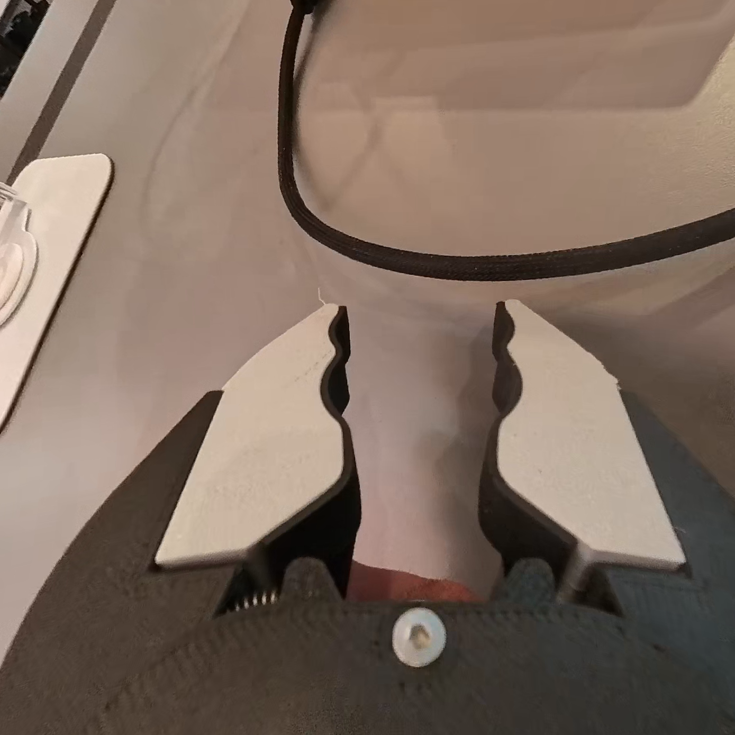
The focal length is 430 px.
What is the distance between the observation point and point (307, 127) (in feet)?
0.76

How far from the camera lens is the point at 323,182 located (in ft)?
0.70

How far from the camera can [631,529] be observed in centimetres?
6.1

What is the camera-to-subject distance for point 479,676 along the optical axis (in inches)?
1.84

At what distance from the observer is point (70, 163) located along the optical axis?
37.3cm

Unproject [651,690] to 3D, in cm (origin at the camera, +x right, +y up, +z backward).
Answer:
(3.0, -3.4, -4.3)

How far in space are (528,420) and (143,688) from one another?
6.7 centimetres

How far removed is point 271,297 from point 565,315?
0.454 feet

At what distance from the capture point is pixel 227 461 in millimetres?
80

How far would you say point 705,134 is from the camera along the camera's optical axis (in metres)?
0.12

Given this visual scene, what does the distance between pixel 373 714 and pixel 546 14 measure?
234mm

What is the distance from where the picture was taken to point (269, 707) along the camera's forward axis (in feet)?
0.16

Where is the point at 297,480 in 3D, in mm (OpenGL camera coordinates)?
(-11, -19, -75)

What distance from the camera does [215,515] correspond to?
0.235 ft

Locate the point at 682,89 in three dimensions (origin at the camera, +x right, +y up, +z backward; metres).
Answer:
(0.109, 0.096, -0.128)

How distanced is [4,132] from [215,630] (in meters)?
0.64

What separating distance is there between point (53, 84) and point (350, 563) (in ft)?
1.83

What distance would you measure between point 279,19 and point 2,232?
0.30 meters
